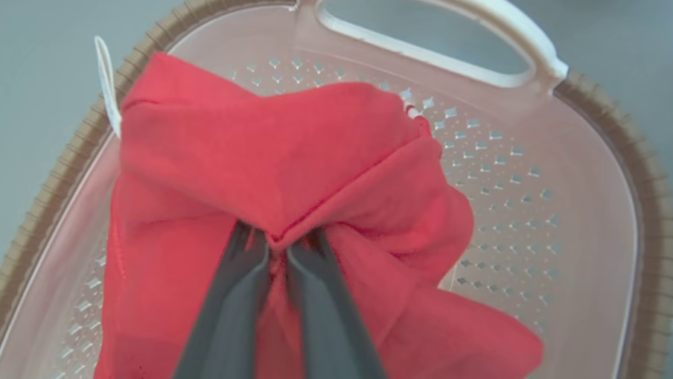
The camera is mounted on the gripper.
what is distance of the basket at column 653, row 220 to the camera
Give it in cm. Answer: 14.4cm.
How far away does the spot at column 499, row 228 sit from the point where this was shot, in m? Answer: 0.227m.
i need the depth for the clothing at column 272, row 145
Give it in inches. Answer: 3.5in.
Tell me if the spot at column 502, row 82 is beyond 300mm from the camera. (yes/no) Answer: No.
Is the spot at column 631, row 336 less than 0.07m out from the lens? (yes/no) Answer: No.
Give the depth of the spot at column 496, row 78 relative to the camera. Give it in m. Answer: 0.164m.
